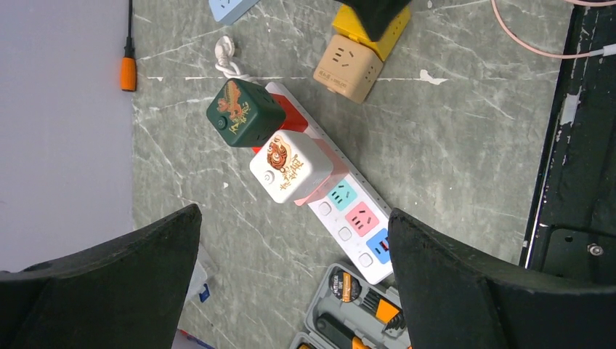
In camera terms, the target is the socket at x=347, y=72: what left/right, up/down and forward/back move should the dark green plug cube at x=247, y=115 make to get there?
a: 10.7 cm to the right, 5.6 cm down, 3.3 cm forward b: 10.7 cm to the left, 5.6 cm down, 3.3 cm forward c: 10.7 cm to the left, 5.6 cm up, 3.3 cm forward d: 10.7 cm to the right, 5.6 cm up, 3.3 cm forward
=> d
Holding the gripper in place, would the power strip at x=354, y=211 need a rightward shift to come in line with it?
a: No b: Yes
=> a
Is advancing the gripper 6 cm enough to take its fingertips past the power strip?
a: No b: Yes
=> a
